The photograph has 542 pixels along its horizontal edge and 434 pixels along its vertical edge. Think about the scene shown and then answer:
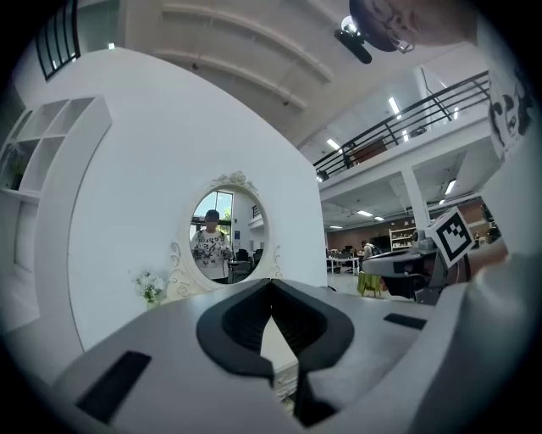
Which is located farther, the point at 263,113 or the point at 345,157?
the point at 263,113

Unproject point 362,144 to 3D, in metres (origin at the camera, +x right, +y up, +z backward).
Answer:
(2.170, 1.706, -2.387)

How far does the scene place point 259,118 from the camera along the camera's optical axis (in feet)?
3.453

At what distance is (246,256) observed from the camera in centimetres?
73.1

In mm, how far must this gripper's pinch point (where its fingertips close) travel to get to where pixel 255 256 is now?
683

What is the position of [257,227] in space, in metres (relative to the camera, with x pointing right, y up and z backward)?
(-0.085, -0.067, -0.809)

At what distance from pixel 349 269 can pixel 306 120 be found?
5.628 metres

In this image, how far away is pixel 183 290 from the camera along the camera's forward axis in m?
0.491

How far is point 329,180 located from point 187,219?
9.725 feet

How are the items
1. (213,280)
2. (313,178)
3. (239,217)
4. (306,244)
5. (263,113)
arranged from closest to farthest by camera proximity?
1. (213,280)
2. (239,217)
3. (306,244)
4. (313,178)
5. (263,113)

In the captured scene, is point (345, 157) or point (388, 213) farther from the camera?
point (388, 213)

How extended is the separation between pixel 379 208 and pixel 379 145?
8.446 feet

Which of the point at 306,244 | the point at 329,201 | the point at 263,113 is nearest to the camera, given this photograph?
the point at 306,244

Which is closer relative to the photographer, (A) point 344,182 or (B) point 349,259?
(A) point 344,182

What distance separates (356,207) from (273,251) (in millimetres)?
3980

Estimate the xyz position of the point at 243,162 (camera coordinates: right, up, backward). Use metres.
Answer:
(-0.183, 0.375, -0.826)

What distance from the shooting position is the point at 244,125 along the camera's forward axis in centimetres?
92.0

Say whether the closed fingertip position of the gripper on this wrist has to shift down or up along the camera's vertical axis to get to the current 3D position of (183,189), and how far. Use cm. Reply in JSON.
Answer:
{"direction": "up", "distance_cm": 20.0}

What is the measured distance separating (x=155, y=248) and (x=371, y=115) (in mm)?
5385

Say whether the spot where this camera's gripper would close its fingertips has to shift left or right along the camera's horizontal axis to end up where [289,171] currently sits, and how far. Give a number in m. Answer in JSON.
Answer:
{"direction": "right", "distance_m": 0.155}

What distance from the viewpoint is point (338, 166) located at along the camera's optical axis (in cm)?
288.2

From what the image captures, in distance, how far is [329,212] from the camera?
12.915ft

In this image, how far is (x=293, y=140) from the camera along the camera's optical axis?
433.2 centimetres

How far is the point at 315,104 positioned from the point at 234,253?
4.770 meters

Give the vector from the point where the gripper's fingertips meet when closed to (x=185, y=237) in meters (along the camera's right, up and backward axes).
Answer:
(-0.425, -0.048, -0.446)

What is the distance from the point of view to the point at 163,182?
54.8 cm

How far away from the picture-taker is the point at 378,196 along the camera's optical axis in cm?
275.7
